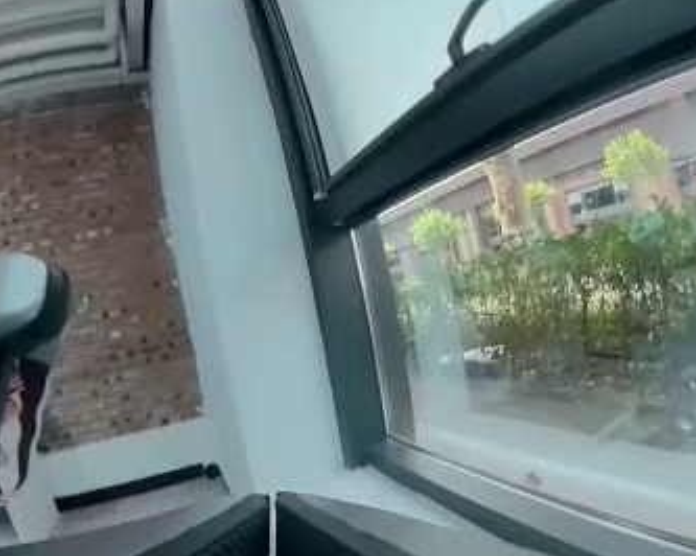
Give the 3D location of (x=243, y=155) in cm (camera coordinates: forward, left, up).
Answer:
(77.4, 25.5, 32.2)

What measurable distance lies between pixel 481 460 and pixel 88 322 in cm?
188.0

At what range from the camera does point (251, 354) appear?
0.692 meters

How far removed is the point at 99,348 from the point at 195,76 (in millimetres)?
1476

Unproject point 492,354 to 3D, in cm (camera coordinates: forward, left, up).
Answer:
(55.9, -26.5, -12.9)

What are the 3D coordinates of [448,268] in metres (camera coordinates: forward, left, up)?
(0.625, -0.194, 0.021)

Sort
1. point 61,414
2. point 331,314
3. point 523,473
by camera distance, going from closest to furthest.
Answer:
point 523,473
point 331,314
point 61,414

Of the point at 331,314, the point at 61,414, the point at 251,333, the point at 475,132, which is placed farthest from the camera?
the point at 61,414

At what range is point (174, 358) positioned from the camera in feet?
5.219

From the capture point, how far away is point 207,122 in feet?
2.426

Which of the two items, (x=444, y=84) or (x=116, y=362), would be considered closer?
(x=444, y=84)

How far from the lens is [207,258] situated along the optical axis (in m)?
0.681

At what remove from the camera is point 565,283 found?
439 mm

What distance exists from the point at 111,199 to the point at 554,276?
205.9cm

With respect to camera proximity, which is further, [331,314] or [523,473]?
[331,314]

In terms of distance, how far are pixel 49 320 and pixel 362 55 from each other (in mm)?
757

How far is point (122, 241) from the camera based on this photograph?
1.547 m

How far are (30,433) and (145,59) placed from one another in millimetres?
2604

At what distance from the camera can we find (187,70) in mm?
737

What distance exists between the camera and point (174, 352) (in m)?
1.598

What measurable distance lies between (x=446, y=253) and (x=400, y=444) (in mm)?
487

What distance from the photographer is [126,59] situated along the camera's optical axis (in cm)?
149.7

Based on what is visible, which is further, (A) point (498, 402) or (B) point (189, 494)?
(B) point (189, 494)
